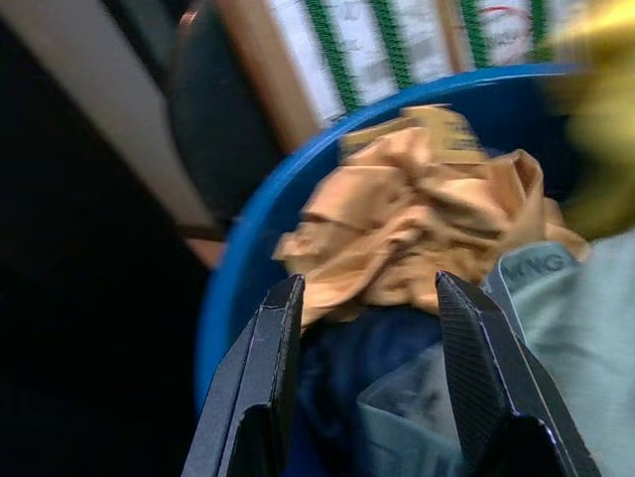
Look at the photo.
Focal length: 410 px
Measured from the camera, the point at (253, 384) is seven centimetres away.
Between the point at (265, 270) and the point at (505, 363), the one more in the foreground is the point at (505, 363).
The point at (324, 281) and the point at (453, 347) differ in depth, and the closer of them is the point at (453, 347).
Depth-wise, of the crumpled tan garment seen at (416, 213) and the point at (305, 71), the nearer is the crumpled tan garment seen at (416, 213).
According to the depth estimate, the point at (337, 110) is thirty-six centimetres from the camera.
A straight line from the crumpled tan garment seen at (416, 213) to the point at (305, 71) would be seventeen centimetres long.
